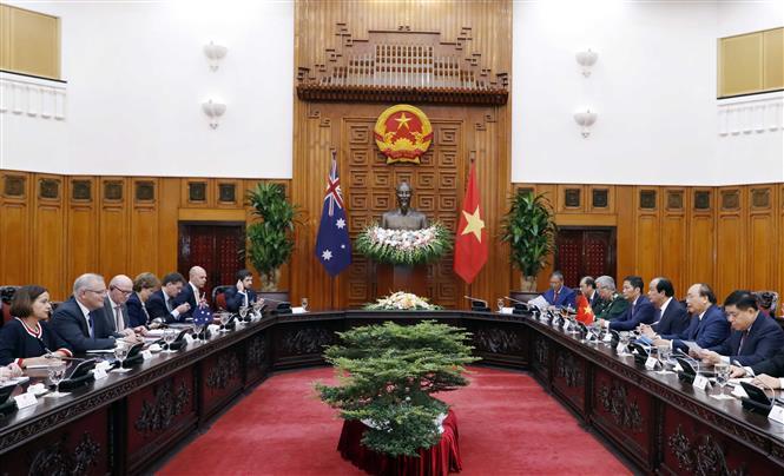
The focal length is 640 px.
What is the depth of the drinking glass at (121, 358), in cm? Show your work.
Edge pixels: (124, 342), (121, 372)
Real span ≈ 18.5 cm
Apparent span = √((124 − 121)² + (372 − 342)²) = 30 px
Depth = focal length × real span / apparent span = 640 × 18.5 / 30 = 394.7 cm
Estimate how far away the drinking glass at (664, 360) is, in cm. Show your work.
Edge pixels: (664, 345), (667, 371)
Real span ≈ 16.1 cm
Apparent span = √((667 − 664)² + (371 − 345)²) = 26 px
Depth = focal length × real span / apparent span = 640 × 16.1 / 26 = 396.3 cm
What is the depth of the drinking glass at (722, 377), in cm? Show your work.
Edge pixels: (721, 363), (721, 395)
Real span ≈ 16.2 cm
Apparent span = 395 − 363 = 32 px
Depth = focal length × real span / apparent span = 640 × 16.2 / 32 = 324.0 cm
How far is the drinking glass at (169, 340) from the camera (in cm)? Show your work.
Edge pixels: (171, 328), (166, 352)
Real span ≈ 17.3 cm
Apparent span = √((171 − 166)² + (352 − 328)²) = 25 px
Depth = focal length × real span / apparent span = 640 × 17.3 / 25 = 442.9 cm
